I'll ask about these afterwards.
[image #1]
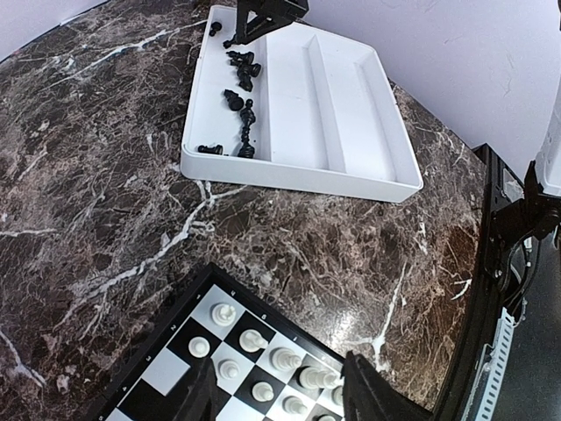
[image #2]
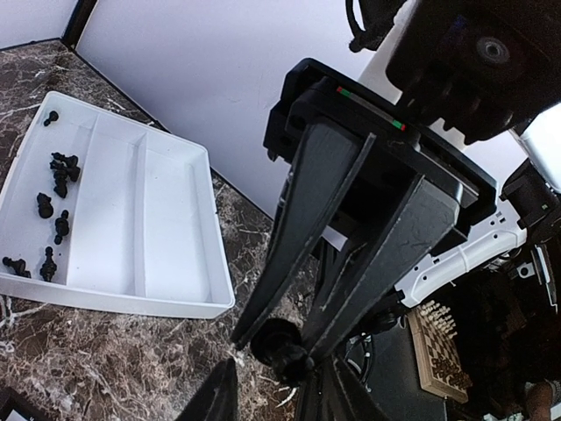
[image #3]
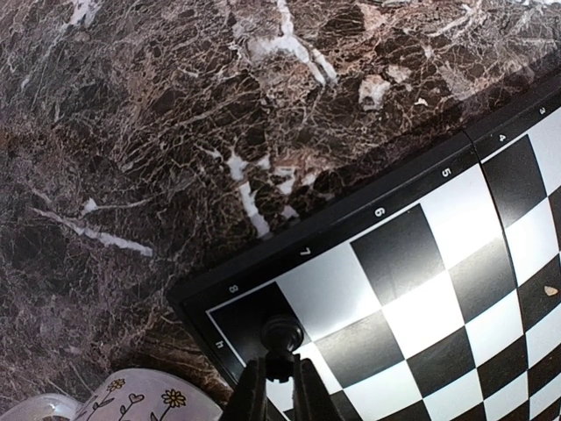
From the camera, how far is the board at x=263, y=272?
Approximately 4.5 inches.

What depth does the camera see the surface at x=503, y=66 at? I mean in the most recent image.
Depth: 4.2 inches.

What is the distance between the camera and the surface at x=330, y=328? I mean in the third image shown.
Roughly 4.5 inches.

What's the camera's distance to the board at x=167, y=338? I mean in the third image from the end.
I'd estimate 8.0 inches.

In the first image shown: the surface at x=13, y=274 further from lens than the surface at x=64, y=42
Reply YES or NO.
NO.

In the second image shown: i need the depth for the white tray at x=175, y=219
Maybe 15.5 inches.

